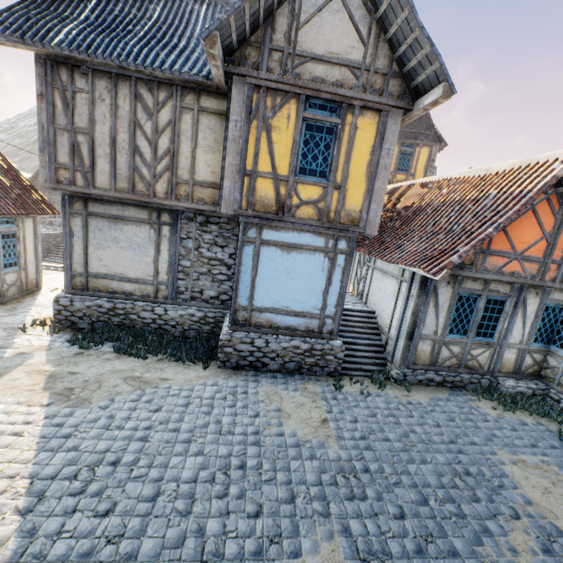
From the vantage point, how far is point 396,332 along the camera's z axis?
8195 millimetres

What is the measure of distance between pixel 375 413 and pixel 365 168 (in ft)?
19.4

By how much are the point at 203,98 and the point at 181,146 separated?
1293 mm

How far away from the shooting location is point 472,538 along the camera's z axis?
4.08 meters

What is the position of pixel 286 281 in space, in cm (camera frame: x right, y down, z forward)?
(13, 1, 738)

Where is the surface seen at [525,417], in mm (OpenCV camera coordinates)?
(6311, 3514, 7277)

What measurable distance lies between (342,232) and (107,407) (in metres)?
6.44

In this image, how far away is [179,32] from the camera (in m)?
7.40

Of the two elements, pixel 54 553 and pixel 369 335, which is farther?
pixel 369 335

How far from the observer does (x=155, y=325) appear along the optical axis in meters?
8.69

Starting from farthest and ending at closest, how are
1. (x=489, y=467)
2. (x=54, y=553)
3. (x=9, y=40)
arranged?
(x=9, y=40)
(x=489, y=467)
(x=54, y=553)

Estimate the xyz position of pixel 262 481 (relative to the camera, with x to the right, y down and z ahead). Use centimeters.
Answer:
(-30, 319, 449)

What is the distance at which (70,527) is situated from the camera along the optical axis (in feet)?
11.5

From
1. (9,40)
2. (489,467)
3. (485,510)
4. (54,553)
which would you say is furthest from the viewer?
(9,40)

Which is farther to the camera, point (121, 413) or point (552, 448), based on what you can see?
point (552, 448)

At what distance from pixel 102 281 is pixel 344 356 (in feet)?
24.9

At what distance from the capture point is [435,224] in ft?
26.7

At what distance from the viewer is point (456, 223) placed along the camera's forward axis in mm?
7461

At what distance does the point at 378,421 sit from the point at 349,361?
2174 mm

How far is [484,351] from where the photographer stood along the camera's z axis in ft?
27.0

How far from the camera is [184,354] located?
7352 mm

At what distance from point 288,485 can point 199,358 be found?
4041 millimetres

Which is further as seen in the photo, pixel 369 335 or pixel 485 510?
pixel 369 335
